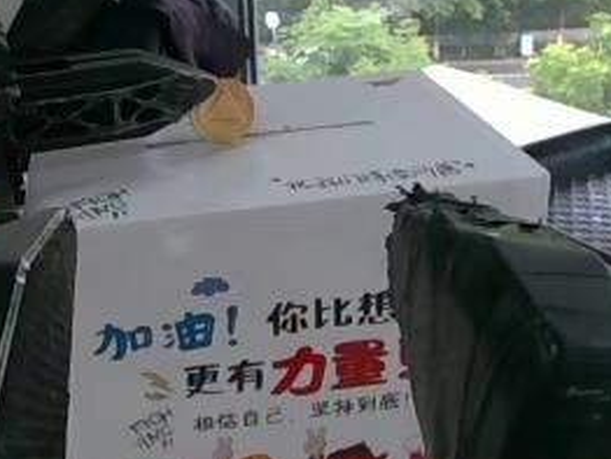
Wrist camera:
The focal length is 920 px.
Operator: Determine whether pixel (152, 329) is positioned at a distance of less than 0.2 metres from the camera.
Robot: No.
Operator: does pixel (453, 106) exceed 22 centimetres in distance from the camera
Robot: Yes.
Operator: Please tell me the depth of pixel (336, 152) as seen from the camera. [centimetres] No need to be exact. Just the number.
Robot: 31
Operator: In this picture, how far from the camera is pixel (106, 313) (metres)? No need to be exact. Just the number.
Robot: 0.29
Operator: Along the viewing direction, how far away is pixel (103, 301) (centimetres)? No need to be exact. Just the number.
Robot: 28
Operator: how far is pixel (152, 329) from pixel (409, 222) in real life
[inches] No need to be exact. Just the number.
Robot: 8
